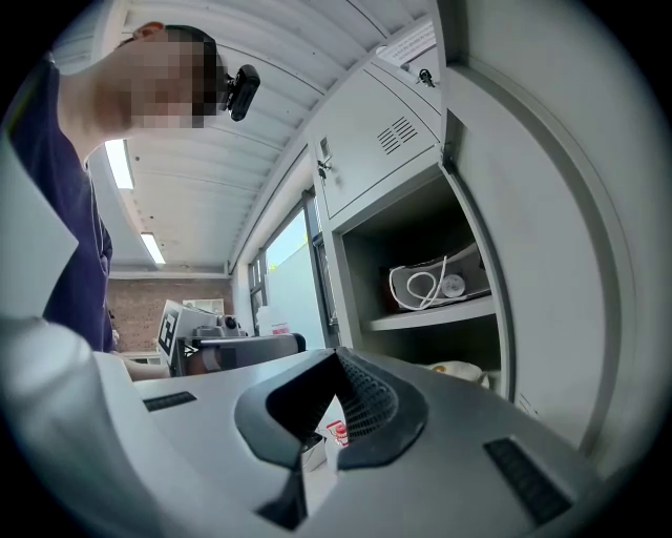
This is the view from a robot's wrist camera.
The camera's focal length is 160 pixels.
* **pixel (324, 317) range from camera:** 1.41 m
* **farther object (pixel (267, 167) | pixel (289, 240)):** Pixel (289, 240)
* **additional distance pixel (336, 266) beyond pixel (444, 318):** 0.11 m
* **pixel (390, 146) camera range:** 0.23 m
* **sensor-to-pixel (271, 270) distance:** 2.51 m
* **straight-line distance pixel (444, 318) to pixel (267, 167):** 2.14 m
